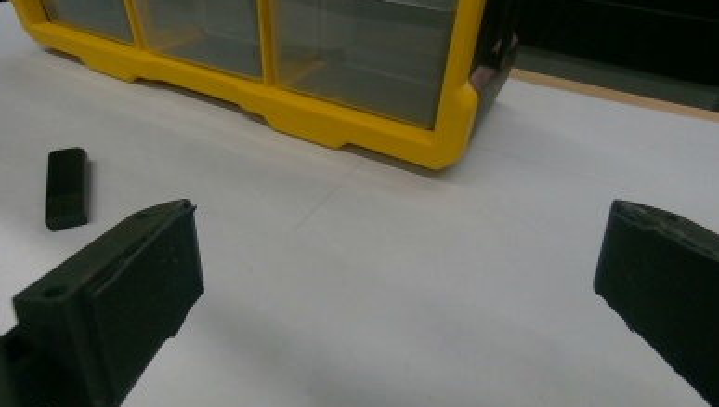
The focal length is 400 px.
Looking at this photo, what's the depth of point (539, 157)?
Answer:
Its depth is about 270 millimeters.
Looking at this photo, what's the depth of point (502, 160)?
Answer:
Its depth is about 262 millimeters.
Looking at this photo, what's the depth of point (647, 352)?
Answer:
Its depth is about 156 millimeters.
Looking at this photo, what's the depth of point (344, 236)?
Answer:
Its depth is about 197 millimeters.
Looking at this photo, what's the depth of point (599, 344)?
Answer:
Its depth is about 157 millimeters.
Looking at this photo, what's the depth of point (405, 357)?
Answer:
Its depth is about 148 millimeters.
